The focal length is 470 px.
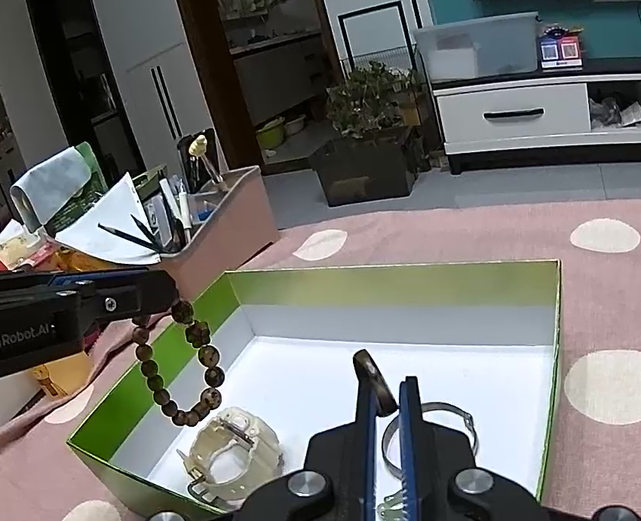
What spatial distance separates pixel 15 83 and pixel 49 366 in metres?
3.58

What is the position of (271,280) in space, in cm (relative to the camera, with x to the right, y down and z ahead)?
(-4.0, 1.6, 37.7)

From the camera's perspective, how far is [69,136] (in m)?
3.42

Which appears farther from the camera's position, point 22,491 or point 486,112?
point 486,112

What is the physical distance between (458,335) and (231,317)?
0.20 metres

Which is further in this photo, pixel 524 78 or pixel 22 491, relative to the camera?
pixel 524 78

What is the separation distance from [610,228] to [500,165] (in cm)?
149.5

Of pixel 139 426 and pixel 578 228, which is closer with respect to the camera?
pixel 139 426

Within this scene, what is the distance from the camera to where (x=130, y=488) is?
0.23 metres

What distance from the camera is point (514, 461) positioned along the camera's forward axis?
0.746ft

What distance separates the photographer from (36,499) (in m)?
0.31

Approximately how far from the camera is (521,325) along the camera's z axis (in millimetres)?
295

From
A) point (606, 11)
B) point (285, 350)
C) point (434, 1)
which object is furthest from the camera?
point (434, 1)

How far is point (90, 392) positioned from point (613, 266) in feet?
1.72

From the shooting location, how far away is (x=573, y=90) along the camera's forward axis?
4.721 feet

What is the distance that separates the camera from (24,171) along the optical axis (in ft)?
10.23

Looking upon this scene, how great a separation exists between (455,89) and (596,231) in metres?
1.41

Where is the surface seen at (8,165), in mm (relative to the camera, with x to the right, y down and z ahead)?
(-2705, -810, 3261)

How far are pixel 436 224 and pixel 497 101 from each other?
4.364 feet

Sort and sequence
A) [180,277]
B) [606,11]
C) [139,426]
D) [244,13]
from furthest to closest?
1. [244,13]
2. [606,11]
3. [180,277]
4. [139,426]

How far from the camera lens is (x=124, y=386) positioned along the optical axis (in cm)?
30.1

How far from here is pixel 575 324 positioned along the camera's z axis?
30.7 cm

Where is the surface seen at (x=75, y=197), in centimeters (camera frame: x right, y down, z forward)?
(-39.7, -10.2, 66.9)
